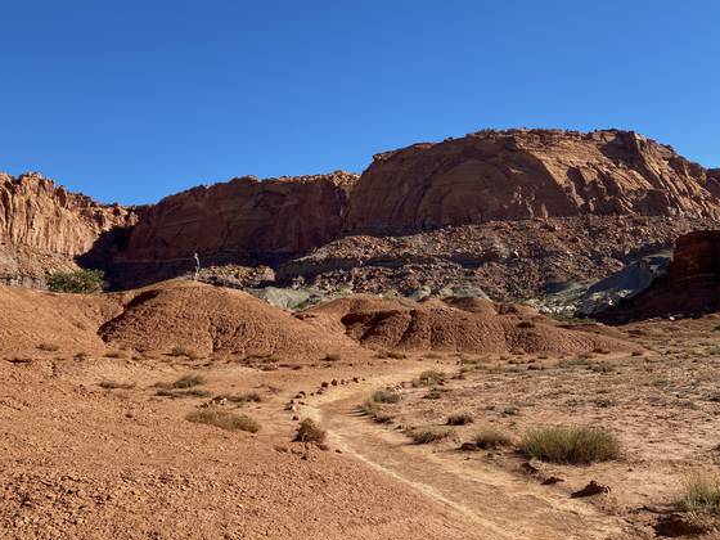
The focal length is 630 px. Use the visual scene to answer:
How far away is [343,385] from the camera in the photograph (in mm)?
22753

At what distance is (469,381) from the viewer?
23.9 metres

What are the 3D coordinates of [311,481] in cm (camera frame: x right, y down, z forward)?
(-53, 230, 698)

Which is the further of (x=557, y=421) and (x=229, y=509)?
(x=557, y=421)

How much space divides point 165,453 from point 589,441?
6724mm

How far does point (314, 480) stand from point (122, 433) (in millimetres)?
2399

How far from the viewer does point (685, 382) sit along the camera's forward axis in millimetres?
19034

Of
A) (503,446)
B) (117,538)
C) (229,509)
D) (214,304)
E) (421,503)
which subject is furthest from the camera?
(214,304)

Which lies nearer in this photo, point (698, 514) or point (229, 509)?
point (229, 509)

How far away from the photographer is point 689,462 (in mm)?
9706

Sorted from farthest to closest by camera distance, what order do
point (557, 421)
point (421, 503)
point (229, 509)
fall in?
point (557, 421), point (421, 503), point (229, 509)

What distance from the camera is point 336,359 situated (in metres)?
30.4

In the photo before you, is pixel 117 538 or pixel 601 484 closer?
pixel 117 538

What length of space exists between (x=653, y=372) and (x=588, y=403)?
27.7ft

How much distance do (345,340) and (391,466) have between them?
998 inches

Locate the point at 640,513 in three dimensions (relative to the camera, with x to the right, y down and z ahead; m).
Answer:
(3.32, 2.87, 7.58)

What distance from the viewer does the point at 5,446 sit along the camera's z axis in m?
5.87

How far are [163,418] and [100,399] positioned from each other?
1004 mm

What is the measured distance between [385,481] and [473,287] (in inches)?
2709

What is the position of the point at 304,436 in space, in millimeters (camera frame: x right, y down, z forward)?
(-943, 2803, 10757)

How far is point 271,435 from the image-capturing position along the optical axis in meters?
11.5

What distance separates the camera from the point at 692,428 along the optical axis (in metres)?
12.2

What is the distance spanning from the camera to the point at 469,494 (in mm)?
8569
